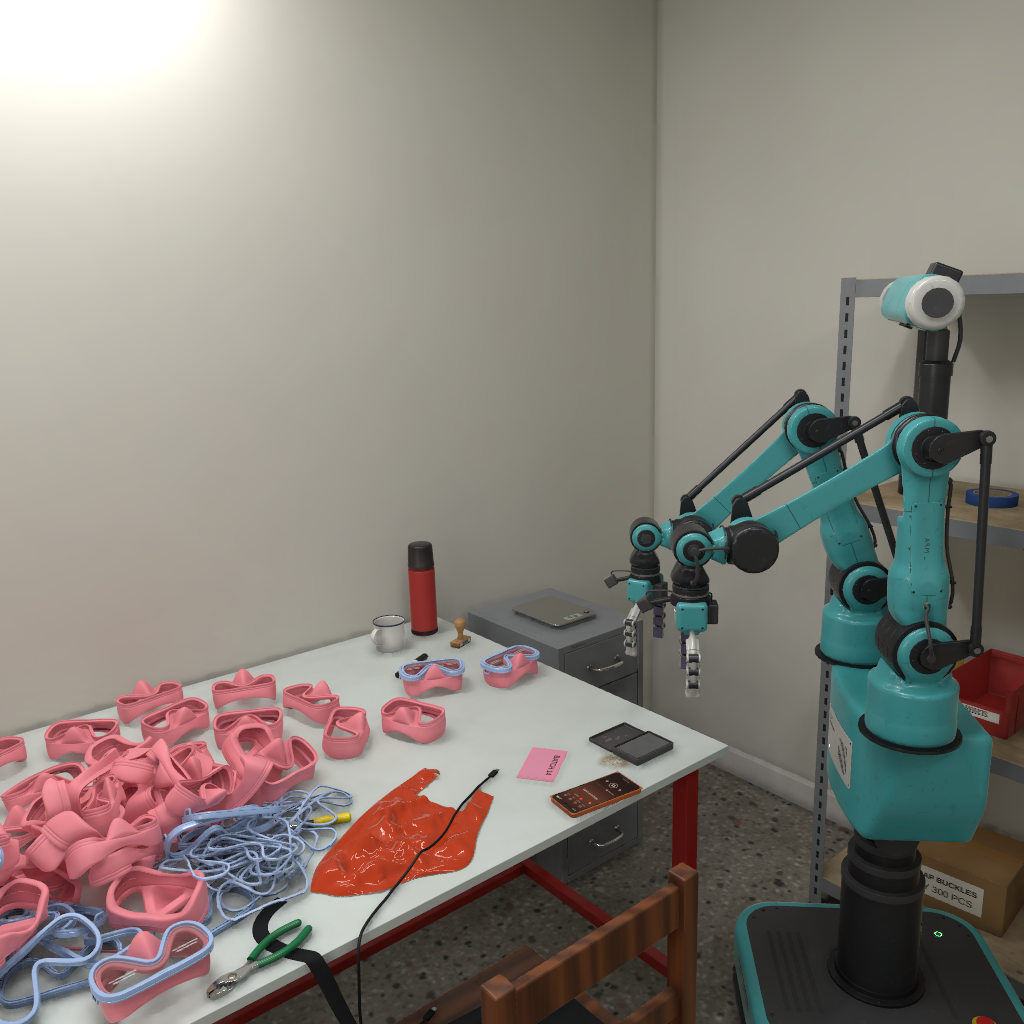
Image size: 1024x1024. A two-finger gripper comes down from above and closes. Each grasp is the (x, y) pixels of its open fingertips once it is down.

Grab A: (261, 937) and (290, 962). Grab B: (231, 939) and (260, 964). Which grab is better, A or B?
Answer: A

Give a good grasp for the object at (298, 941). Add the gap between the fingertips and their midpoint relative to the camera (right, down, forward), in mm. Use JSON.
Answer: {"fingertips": [[250, 945], [289, 965]], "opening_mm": 81, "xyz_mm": [-353, 646, 1305]}

